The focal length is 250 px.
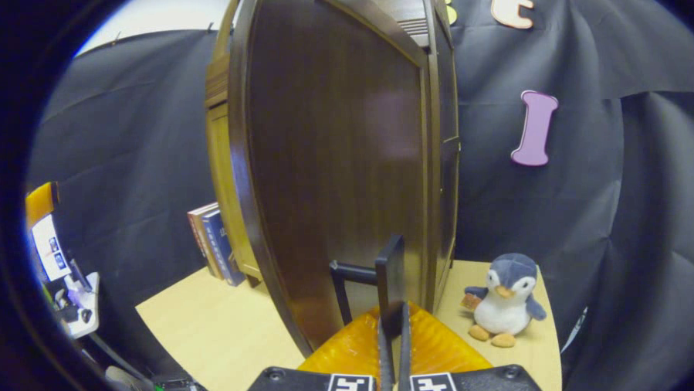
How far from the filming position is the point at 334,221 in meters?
0.156

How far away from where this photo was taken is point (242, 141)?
10.0cm

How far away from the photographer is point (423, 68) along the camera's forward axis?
0.273 meters

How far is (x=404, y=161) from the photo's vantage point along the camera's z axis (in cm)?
25.9

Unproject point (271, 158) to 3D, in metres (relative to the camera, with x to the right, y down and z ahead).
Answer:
(-0.036, -0.020, 0.112)

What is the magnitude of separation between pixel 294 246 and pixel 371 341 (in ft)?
0.222

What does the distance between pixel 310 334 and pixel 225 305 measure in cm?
68.0

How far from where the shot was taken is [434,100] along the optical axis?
30.0cm

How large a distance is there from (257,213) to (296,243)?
0.104 ft

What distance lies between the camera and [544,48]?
516 millimetres

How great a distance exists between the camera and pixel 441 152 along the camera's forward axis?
33.3 centimetres

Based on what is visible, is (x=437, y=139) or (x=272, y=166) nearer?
(x=272, y=166)

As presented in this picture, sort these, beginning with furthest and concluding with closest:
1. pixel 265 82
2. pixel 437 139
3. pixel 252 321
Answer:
pixel 252 321 > pixel 437 139 > pixel 265 82

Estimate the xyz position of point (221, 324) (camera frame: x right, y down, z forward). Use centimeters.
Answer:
(-38.0, 39.4, 54.5)

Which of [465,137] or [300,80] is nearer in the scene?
[300,80]

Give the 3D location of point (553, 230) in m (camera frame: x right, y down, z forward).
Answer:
(0.761, 0.140, 0.674)

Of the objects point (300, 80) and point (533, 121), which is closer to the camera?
point (300, 80)

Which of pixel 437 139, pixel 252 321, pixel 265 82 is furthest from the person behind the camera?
pixel 252 321

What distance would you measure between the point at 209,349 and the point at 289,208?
0.626 m

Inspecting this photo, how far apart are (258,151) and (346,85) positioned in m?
0.086

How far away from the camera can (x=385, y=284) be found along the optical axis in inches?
4.29

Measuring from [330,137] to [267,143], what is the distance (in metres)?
0.049

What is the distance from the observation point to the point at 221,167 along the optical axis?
1.867 feet
